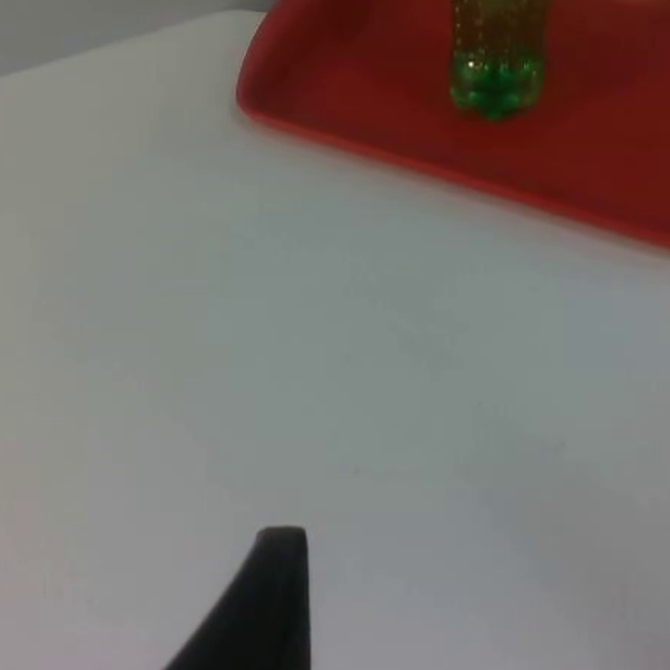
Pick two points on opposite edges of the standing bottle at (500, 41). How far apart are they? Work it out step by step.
Actual size ≈ 5.9 cm
Opposite edges: (453, 41), (546, 42)
Size in pixels = √((546 − 453)² + (42 − 41)²) = 93 px
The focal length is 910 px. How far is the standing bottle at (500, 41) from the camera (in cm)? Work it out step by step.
Depth = focal length × actual size ÷ size in pixels = 910 × 5.9 ÷ 93 = 57.7 cm
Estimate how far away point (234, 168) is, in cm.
61.6
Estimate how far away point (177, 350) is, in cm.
51.8
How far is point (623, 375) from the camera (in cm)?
48.0
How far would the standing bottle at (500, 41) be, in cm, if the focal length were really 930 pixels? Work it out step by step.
Depth = focal length × actual size ÷ size in pixels = 930 × 5.9 ÷ 93 = 59.0 cm
